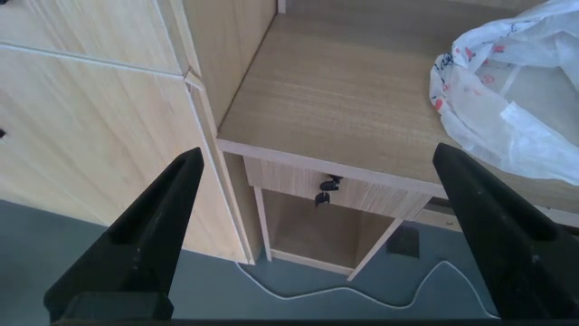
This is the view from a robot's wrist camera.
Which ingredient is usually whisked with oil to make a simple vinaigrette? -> Vinegar
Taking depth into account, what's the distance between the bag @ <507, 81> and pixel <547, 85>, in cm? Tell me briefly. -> 6.4cm
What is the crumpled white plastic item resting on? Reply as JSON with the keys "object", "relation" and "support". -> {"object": "crumpled white plastic item", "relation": "on", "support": "wooden desktop"}
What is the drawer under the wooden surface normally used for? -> It is normally used for storing small items.
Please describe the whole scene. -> A light wooden desk or shelf unit stands beside a pale wooden cabinet on a grey floor, with crumpled white plastic with red marks lying on its surface. A pale cable runs along the floor in front of an open compartment. Two dark gripper fingers reach into the view from the left and right.
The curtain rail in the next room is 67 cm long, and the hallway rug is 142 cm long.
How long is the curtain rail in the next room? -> The curtain rail in the next room is 67 cm long.
